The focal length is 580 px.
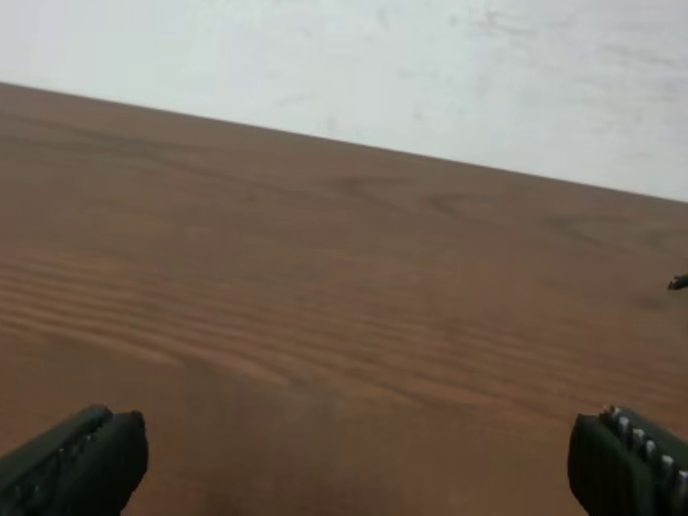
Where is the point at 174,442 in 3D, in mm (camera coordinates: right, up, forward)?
(-83, -90, 286)

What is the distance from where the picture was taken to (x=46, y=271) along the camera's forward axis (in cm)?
37.9

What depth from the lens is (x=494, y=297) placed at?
0.420 metres

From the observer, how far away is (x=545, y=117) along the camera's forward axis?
0.577 metres

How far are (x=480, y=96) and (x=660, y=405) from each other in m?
0.345

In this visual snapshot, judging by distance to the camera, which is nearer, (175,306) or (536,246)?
(175,306)

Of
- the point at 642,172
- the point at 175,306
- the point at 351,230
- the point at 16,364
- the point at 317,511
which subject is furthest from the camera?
the point at 642,172

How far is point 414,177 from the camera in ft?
1.871

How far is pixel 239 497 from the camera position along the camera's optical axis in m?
0.266

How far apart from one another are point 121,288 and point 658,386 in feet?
1.152

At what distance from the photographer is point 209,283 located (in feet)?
1.282

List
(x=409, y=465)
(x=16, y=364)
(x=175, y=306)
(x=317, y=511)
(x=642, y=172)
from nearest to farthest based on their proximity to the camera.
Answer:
(x=317, y=511)
(x=409, y=465)
(x=16, y=364)
(x=175, y=306)
(x=642, y=172)

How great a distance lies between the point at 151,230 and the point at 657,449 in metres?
0.406

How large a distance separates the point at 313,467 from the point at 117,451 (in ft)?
0.657

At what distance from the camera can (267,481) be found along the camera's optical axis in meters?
0.274

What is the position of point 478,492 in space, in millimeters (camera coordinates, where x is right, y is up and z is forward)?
(66, -115, 284)

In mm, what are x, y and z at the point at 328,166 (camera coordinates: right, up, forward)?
(-15, 90, 564)

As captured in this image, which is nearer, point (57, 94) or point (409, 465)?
point (409, 465)

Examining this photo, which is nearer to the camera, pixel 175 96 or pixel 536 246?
pixel 536 246

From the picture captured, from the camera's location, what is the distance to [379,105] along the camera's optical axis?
591mm

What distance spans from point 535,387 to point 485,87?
0.334 meters

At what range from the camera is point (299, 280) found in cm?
40.8

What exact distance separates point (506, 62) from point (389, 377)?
0.363 m
